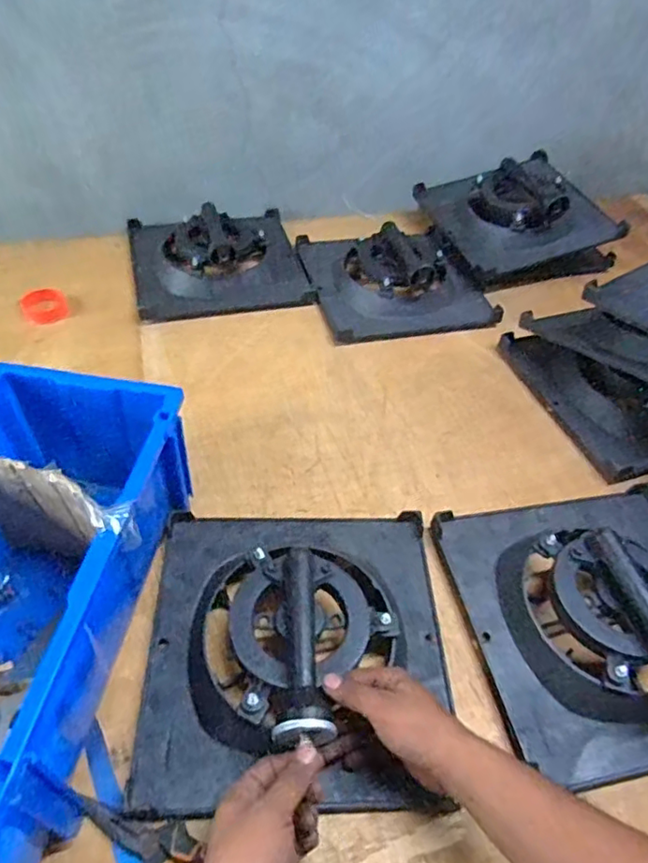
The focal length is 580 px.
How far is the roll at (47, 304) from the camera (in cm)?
96.1
